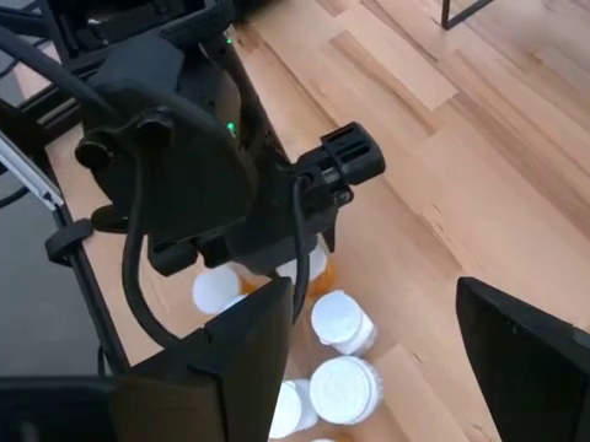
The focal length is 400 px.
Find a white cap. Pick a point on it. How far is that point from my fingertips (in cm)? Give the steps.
Where the fingertips would meet: at (380, 292), depth ≈ 10.9 cm
White cap: at (216, 283), depth ≈ 36.0 cm
Forward = object depth - fingertip depth = 36.0 - 10.9 = 25.1 cm
Right of the fingertips ≈ -12.3 cm
Down from the fingertips ≈ 3.4 cm
Distance = √(forward² + right² + down²) = √(25.1² + (-12.3)² + 3.4²) = 28.2 cm
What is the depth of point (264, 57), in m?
0.541
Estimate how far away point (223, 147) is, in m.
0.162
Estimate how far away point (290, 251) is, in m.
0.257
